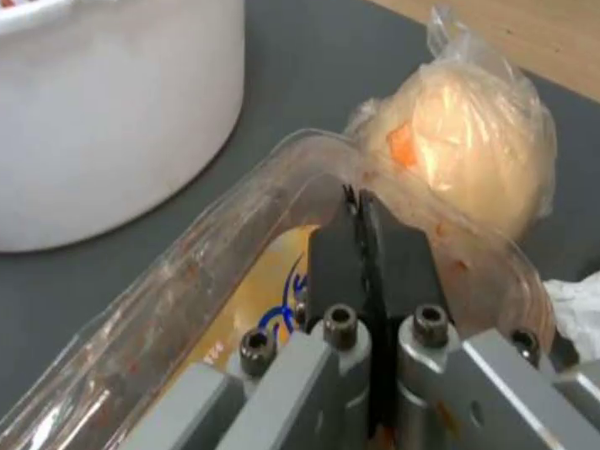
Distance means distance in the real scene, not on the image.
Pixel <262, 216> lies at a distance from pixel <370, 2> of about 0.23 meters.
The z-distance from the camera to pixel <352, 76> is 0.28 meters.
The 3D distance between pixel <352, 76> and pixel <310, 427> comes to 0.23 meters.
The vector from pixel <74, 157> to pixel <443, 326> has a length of 0.15 meters.
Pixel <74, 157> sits 0.17 meters from the camera.
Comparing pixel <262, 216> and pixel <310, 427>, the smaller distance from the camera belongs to pixel <310, 427>.
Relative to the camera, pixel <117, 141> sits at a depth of 0.18 meters.
